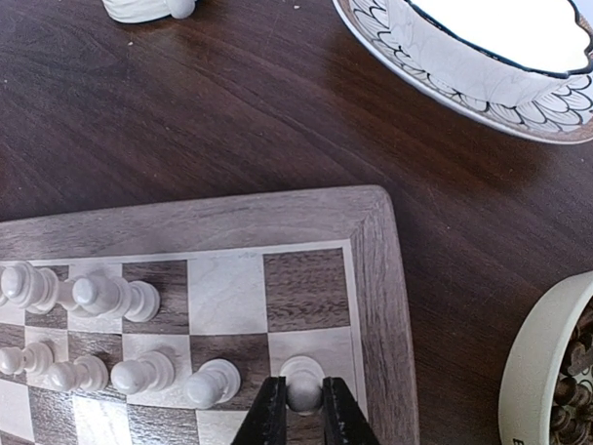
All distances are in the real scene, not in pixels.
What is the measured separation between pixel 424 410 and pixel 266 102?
177mm

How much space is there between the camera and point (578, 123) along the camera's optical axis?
13.6 centimetres

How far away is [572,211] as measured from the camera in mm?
152

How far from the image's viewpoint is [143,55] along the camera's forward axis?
0.192m

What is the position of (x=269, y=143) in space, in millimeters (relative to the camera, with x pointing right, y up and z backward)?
(-14, 40, -167)

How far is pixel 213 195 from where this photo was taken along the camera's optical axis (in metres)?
0.160

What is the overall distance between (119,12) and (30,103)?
9.9 cm

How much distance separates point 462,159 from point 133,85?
0.205 metres

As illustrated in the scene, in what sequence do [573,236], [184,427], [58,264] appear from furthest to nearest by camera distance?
1. [573,236]
2. [58,264]
3. [184,427]

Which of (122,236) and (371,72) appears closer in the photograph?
(122,236)

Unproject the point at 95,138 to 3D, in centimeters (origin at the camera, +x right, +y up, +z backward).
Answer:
(-12.5, 5.1, -17.4)

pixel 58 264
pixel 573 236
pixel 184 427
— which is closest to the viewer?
pixel 184 427

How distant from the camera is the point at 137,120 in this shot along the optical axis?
0.577 ft

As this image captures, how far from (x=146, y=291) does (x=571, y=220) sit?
0.741 feet

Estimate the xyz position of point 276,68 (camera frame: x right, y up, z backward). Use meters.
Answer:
(-0.012, 0.091, -0.182)

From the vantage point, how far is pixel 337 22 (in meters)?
0.194

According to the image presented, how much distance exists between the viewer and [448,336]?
0.137 metres

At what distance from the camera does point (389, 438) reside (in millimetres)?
104

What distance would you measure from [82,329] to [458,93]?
223 millimetres

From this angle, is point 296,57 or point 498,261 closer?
point 498,261

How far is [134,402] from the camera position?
0.110 metres

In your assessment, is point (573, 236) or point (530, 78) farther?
point (573, 236)

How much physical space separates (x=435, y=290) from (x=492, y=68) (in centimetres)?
10.7
